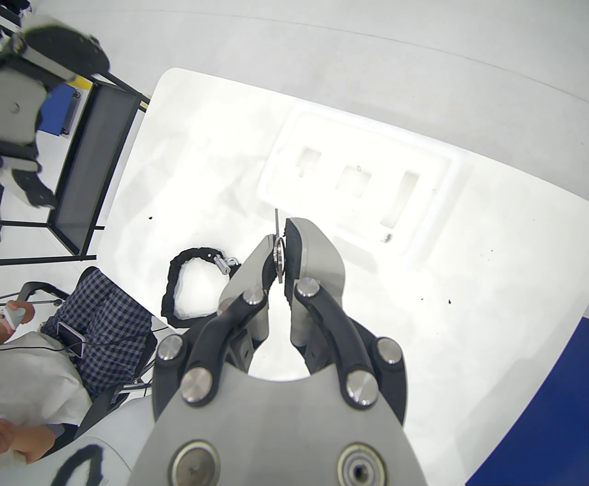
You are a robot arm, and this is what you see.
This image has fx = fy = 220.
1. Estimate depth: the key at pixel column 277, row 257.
Approx. 11.4 cm.
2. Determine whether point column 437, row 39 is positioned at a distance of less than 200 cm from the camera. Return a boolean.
True
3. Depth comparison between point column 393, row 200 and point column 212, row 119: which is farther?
Point column 212, row 119.
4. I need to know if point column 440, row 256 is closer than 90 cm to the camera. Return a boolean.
True
